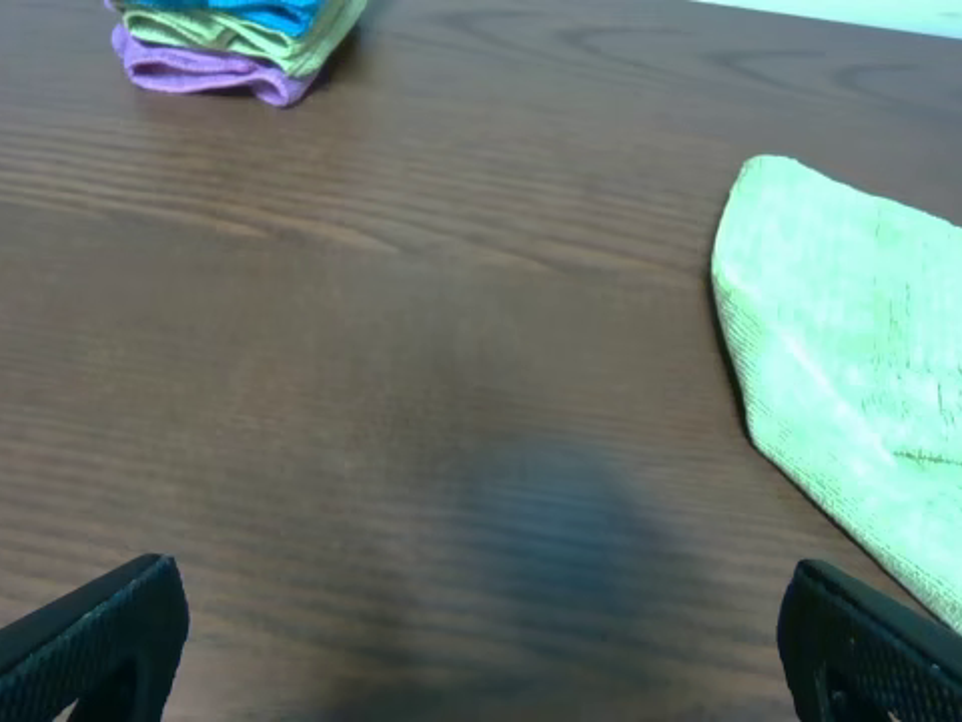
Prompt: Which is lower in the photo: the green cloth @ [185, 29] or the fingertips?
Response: The fingertips are lower in the photo.

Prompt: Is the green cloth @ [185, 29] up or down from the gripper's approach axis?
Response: Move up.

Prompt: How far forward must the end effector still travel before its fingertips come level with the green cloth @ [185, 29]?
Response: Still 31 cm.

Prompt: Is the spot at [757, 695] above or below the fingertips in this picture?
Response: In the picture, the spot at [757, 695] is below the fingertips.

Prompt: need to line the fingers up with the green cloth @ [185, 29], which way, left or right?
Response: Left, as far as I can tell.

